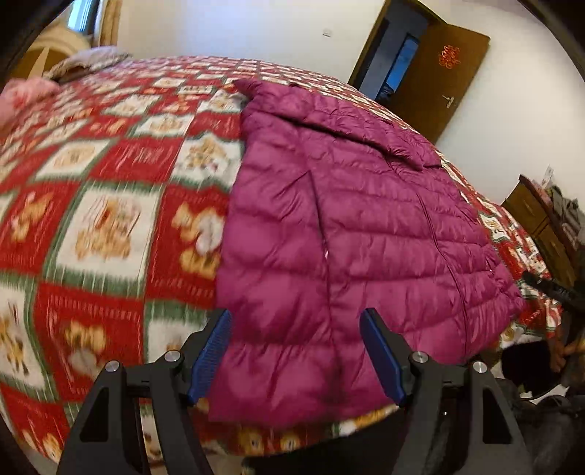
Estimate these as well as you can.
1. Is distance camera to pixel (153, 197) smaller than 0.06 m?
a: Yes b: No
b: No
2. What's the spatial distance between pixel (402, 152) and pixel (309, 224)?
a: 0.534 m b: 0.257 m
b: 0.257 m
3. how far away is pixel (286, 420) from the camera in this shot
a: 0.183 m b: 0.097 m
b: 0.097 m
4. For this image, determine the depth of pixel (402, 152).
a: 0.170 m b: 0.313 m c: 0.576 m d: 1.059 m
b: 0.313 m
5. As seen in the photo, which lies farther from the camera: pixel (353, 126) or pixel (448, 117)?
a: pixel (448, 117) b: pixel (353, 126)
a: pixel (448, 117)
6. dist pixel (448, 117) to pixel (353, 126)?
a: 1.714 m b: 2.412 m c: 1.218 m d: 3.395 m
b: 2.412 m
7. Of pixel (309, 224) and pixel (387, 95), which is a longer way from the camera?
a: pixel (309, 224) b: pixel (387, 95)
b: pixel (387, 95)
